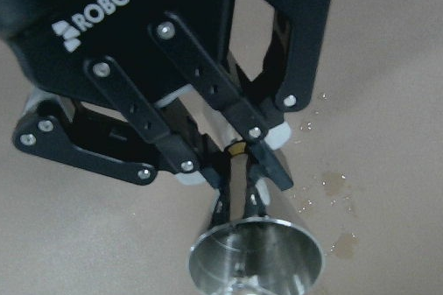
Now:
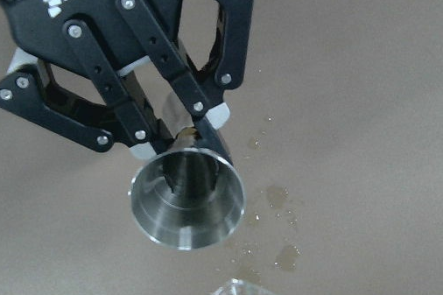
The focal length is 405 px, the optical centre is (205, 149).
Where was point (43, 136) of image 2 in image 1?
hidden
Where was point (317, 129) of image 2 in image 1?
[379, 109]
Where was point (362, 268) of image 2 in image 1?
[425, 253]
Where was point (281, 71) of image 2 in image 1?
[338, 43]
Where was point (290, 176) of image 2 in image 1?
[347, 160]
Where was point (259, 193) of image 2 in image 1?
[313, 180]
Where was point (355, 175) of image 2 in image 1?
[421, 157]
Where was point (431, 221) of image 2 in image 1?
out of view
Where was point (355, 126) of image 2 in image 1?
[424, 103]
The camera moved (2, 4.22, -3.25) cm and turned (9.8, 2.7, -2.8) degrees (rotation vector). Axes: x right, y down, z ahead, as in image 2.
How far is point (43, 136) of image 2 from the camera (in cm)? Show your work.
In image 1: hidden, so can't triangulate
Depth by eye ~ 35.0 cm
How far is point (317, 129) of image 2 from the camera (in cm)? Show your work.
In image 1: (379, 109)
Lens distortion: small
Without the rotation = (379, 109) rotated by (-9.8, -2.7, 2.8) degrees = (357, 186)
Parallax in y = 186 - 129 = 57 px
Pixels from centre = 186 - 149 = 37 px
Depth = (focal length * move down - pixels from centre * move ahead) / parallax = (405 * 4.22 - 37 * (-3.25)) / 57 = (1709.1 - (-120.25)) / 57 = 1829.35 / 57 = 32.1 cm
